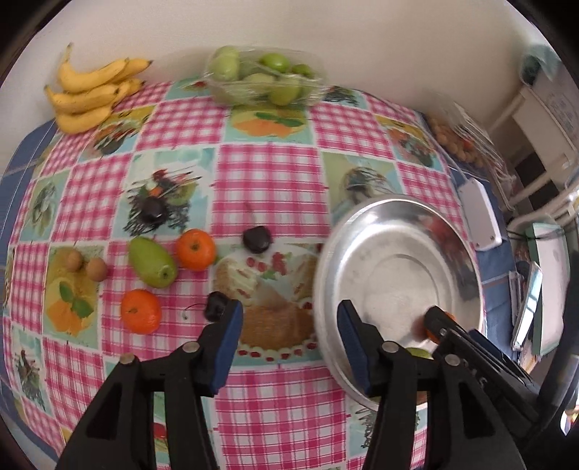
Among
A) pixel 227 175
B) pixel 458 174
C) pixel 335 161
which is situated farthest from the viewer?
pixel 458 174

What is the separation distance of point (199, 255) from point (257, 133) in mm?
179

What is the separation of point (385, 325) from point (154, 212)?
261 millimetres

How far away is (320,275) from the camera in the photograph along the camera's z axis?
0.180 metres

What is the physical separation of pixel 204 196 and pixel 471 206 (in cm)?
39.9

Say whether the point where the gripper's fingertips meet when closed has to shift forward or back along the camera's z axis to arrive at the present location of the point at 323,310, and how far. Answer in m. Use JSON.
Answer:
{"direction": "forward", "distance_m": 0.043}

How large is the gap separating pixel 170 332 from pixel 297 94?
0.333m

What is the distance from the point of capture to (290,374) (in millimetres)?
179

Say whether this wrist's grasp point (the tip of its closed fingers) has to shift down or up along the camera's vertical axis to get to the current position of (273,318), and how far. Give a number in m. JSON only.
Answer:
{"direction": "down", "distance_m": 0.028}

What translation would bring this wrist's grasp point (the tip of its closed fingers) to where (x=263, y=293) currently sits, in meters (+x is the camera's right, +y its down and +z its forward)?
(-0.022, 0.006, 0.070)

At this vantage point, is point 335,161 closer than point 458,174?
Yes

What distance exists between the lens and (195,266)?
0.582ft

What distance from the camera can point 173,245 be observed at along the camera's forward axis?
0.200 m

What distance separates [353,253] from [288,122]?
20.1cm

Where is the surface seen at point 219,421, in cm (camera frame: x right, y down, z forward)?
(-6.4, 15.9, 15.1)

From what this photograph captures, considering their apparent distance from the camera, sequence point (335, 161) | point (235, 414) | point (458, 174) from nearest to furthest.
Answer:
point (235, 414)
point (335, 161)
point (458, 174)

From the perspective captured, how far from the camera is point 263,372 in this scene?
176 mm

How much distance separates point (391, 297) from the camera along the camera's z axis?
0.218 m

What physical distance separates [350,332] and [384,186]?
0.233 meters

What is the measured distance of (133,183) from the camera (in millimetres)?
213

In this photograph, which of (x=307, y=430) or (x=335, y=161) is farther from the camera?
(x=335, y=161)

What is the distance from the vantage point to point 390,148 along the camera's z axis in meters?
0.295

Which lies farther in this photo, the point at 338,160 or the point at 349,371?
the point at 338,160

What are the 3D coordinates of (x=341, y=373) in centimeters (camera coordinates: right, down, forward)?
(4.3, 10.1, 15.5)

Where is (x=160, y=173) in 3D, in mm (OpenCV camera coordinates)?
(-152, -89, 222)

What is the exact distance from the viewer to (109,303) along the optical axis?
0.550 ft

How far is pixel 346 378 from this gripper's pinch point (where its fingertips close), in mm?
89
